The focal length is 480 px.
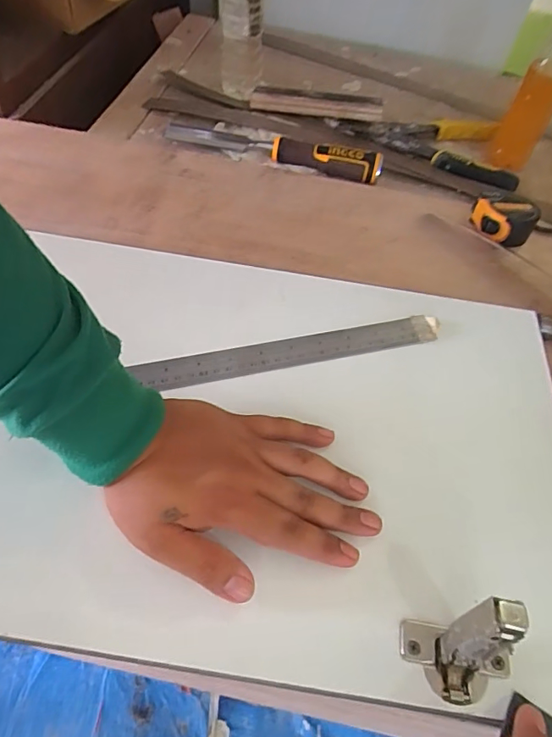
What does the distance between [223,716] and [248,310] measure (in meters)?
0.819

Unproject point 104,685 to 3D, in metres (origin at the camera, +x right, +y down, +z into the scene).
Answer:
(-0.313, 0.579, 0.885)

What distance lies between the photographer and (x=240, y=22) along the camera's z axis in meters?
0.636

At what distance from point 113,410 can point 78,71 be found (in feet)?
2.219

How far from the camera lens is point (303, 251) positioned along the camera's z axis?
0.500 meters

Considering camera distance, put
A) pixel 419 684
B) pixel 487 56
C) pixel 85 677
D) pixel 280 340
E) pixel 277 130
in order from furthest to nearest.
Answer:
pixel 487 56 → pixel 85 677 → pixel 277 130 → pixel 280 340 → pixel 419 684

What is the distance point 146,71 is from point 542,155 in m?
0.581

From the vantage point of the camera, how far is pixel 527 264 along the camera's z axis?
0.520 meters

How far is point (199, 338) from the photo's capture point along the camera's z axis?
1.304 feet

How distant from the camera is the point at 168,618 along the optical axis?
276mm

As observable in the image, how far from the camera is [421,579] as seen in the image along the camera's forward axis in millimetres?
305

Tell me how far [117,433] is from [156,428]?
26mm

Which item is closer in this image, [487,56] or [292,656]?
[292,656]

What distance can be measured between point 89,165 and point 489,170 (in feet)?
1.601

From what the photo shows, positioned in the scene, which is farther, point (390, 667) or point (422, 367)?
point (422, 367)

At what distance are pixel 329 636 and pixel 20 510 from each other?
20.5cm

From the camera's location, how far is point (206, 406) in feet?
1.103

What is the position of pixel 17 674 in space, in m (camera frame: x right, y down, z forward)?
(-0.476, 0.563, 0.893)

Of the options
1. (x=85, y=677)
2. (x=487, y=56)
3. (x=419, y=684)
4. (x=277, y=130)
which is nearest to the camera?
(x=419, y=684)

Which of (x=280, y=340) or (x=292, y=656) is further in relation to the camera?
(x=280, y=340)

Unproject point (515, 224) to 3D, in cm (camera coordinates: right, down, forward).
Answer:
(25.2, -15.2, 51.2)

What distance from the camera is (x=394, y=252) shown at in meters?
0.525

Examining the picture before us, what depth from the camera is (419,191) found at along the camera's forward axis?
23.57 inches
